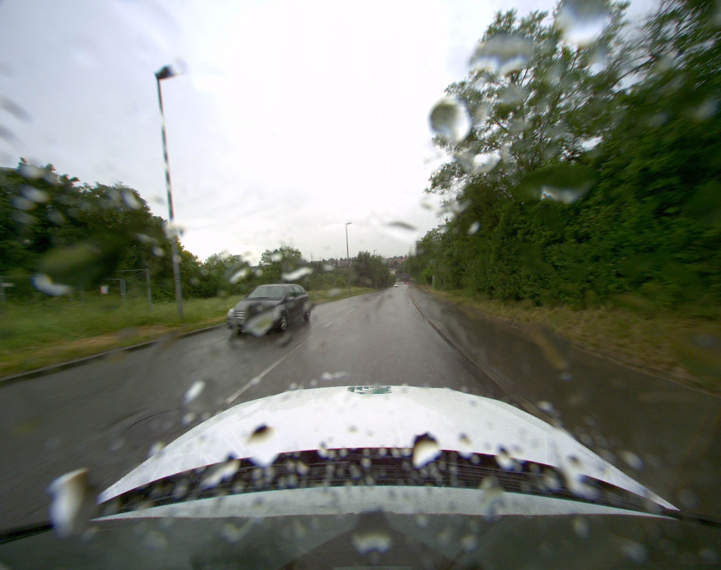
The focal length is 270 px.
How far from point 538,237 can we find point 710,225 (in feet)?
14.2

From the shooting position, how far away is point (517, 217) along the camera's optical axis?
9318 millimetres

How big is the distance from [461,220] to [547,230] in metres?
7.99

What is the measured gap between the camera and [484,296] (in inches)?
505

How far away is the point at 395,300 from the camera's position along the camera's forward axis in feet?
77.6

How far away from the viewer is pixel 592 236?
20.2ft

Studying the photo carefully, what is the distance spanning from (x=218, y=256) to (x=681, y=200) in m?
76.0

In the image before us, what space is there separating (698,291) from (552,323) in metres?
2.74

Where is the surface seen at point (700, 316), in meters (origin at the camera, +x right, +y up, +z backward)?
(5.20, -0.51, -4.18)

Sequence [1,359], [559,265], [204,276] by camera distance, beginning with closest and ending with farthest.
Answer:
[1,359], [559,265], [204,276]

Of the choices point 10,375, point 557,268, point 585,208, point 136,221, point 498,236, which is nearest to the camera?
point 10,375

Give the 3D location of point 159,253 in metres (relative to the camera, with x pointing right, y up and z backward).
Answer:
(-17.48, 2.50, -22.85)

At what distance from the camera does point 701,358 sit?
3.67m

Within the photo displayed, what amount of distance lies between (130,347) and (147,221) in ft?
67.8

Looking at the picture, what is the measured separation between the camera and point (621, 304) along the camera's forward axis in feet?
18.3

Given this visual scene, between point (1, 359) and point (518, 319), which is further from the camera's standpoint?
point (518, 319)

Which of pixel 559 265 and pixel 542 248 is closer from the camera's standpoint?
pixel 559 265

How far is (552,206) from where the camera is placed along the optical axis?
7314 millimetres

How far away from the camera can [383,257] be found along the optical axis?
79639 millimetres

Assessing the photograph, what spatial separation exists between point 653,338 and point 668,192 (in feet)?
8.69

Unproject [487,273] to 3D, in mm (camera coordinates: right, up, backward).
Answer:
(5570, 462, -12333)

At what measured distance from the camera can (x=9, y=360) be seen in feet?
15.6

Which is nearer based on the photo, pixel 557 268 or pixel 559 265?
pixel 559 265
